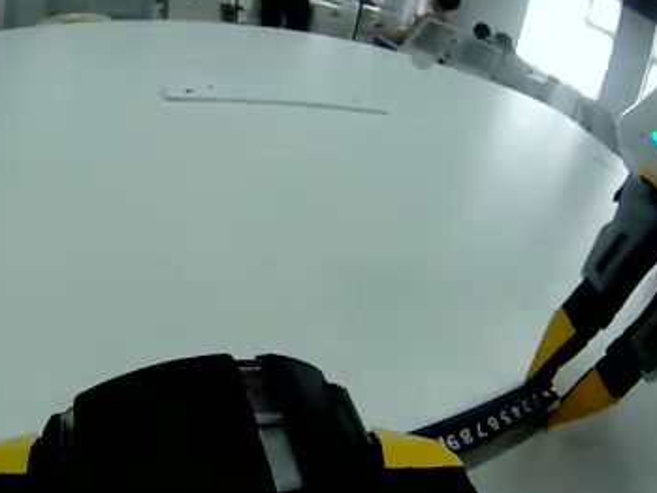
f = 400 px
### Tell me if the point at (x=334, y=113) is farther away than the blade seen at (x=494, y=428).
Yep

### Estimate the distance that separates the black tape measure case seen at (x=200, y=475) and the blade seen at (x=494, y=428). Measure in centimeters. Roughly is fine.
Approximately 16cm.

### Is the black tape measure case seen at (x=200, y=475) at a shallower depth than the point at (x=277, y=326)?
Yep

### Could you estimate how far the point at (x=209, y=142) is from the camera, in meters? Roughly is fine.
Estimated at 0.33m.

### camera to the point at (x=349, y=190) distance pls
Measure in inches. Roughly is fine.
It's roughly 13in from the lens.

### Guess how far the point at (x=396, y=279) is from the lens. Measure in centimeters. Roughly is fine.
The camera is 25cm from the point at (x=396, y=279).

